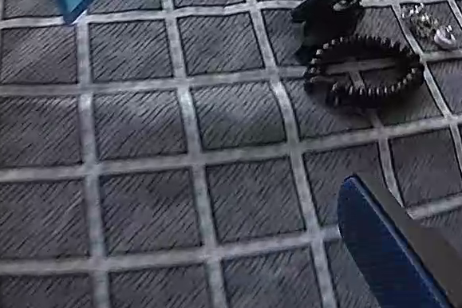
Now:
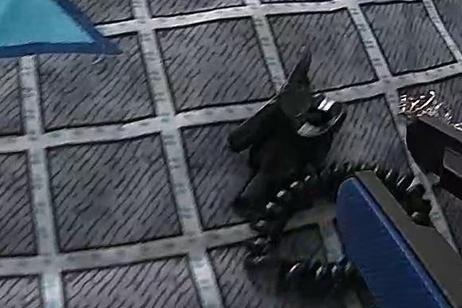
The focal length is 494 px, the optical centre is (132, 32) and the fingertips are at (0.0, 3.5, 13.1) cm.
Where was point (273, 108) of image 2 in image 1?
out of view
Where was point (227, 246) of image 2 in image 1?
[292, 78]
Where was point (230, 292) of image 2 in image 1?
[296, 102]
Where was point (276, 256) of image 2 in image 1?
[324, 79]
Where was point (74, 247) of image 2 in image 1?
[197, 73]
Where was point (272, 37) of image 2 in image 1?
out of view
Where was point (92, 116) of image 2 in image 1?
[206, 0]
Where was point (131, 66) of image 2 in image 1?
out of view
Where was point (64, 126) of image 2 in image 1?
[188, 5]
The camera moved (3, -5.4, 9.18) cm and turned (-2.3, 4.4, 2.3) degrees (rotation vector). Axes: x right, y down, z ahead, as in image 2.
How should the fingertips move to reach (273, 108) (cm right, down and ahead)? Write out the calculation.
Same point in image 1: out of view, so can't triangulate
Depth ≈ 14.5 cm
Right of the camera ≈ 4.3 cm
Down from the camera ≈ 2.3 cm
From the fingertips = (right, down, depth) − fingertips = (4.3, 2.3, 14.5) − (0.0, 3.5, 13.1) = (4.3, -1.2, 1.4) cm
Would closing now pinch that exact spot? no
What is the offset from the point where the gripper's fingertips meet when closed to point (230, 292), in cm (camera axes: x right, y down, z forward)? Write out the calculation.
Same point in image 1: (296, 102)
Lens distortion: too large to triangulate
Depth ≈ 12.6 cm
Right of the camera ≈ 2.8 cm
Down from the camera ≈ 7.5 cm
From the fingertips = (right, down, depth) − fingertips = (2.8, 7.5, 12.6) − (0.0, 3.5, 13.1) = (2.8, 4.0, -0.5) cm
Would closing now pinch that exact spot? no
